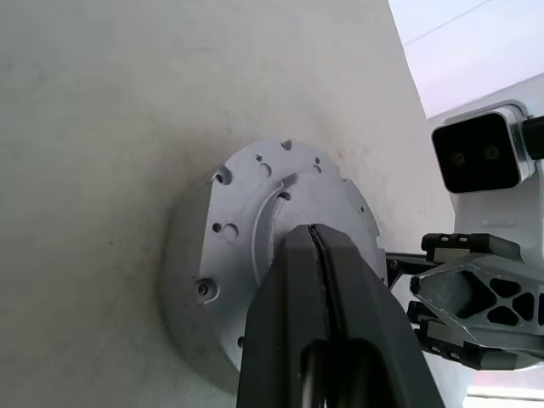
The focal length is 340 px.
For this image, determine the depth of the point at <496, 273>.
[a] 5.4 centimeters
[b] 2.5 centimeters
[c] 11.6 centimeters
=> [c]
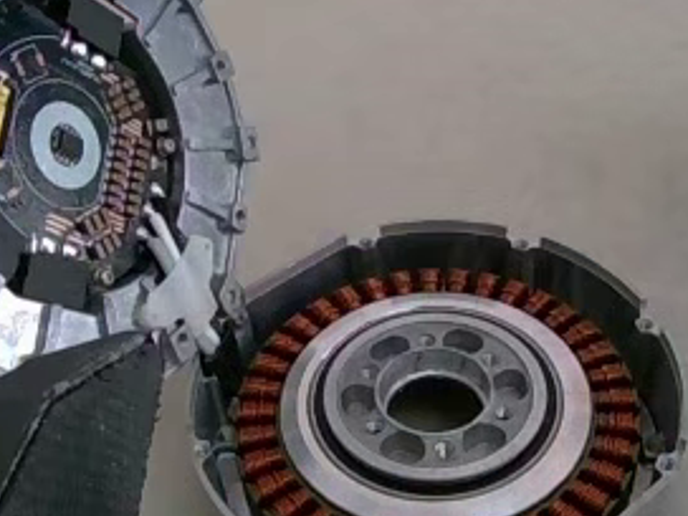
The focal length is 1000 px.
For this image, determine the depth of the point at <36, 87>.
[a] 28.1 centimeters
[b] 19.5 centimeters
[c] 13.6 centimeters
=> [c]
